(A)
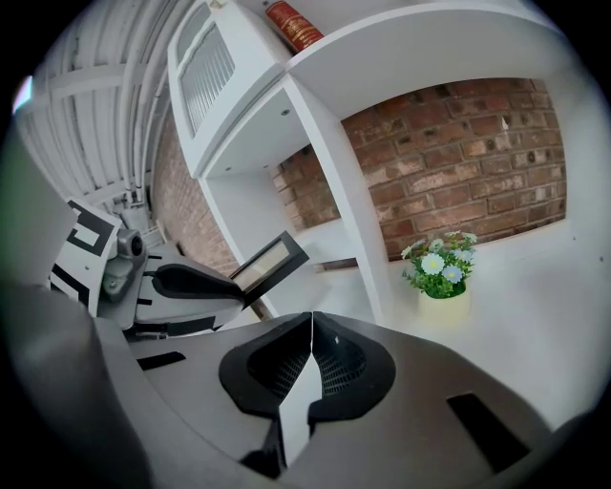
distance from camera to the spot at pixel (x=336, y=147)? 180 mm
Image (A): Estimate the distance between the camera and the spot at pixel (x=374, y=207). 421 mm
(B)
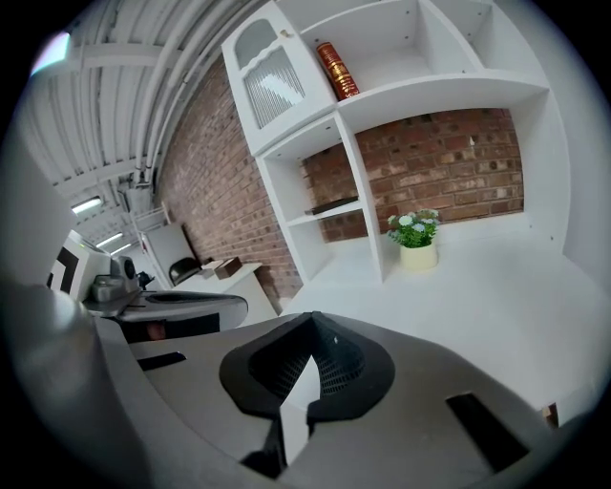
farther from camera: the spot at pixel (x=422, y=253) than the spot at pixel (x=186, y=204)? no
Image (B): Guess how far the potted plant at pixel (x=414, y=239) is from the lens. 381 mm
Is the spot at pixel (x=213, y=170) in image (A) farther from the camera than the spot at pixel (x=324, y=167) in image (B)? no
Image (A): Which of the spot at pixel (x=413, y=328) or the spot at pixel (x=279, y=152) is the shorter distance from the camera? the spot at pixel (x=413, y=328)
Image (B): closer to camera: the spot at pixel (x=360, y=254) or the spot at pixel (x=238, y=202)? the spot at pixel (x=360, y=254)
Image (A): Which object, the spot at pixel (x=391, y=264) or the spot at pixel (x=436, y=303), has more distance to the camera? the spot at pixel (x=391, y=264)
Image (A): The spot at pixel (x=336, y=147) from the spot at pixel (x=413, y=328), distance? 389 mm
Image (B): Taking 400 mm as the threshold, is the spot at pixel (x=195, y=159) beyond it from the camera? yes
